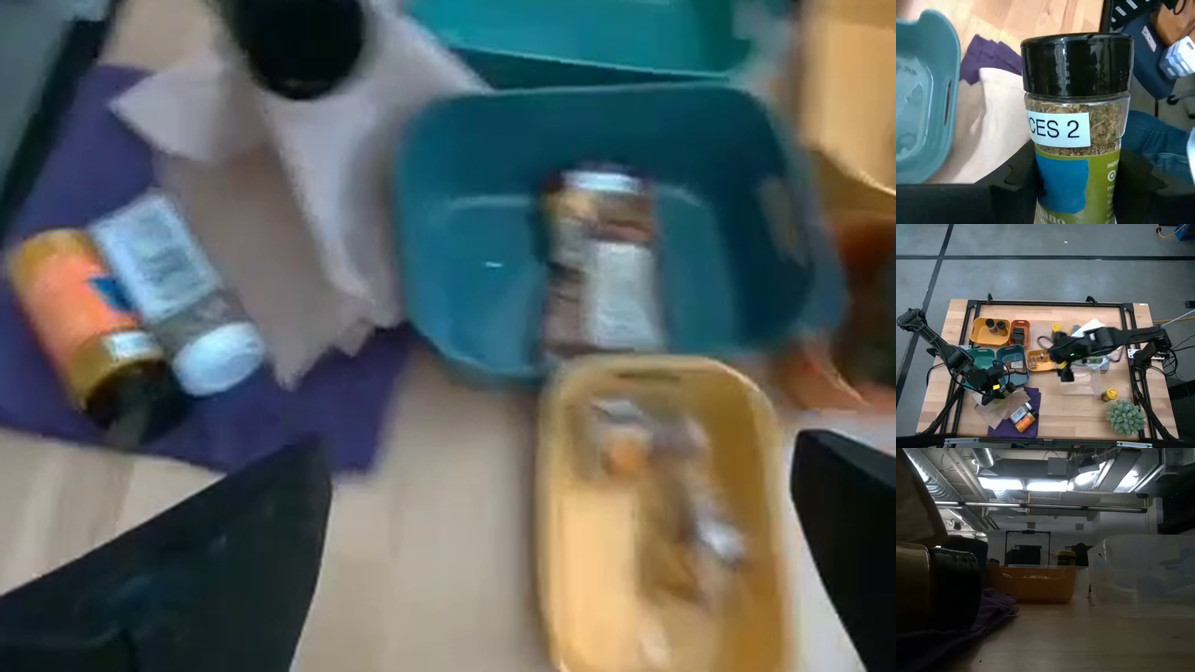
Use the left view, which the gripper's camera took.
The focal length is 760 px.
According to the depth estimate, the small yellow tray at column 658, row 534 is 38.3 cm from the camera.
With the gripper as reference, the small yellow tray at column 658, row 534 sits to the right.
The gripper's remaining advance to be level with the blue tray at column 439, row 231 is 33.8 cm.
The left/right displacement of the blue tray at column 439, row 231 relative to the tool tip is 3.7 cm to the left.
